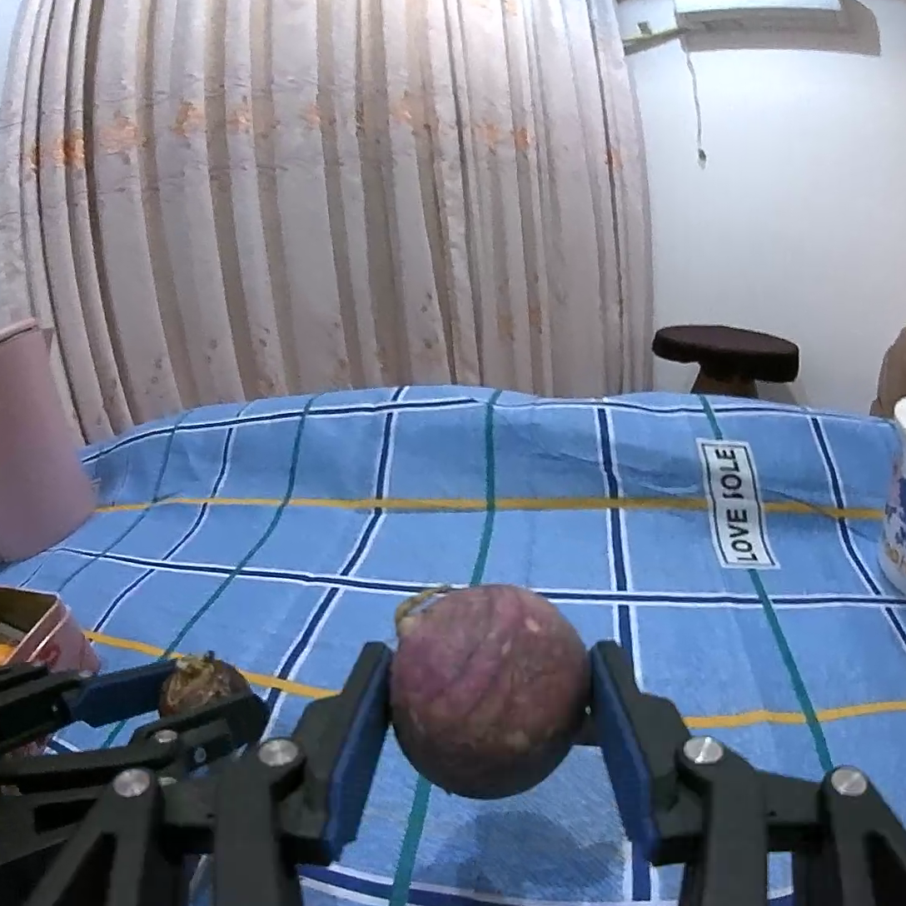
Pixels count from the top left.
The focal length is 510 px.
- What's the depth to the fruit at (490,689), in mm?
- 95 millimeters
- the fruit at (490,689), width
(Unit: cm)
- 4.2 centimeters
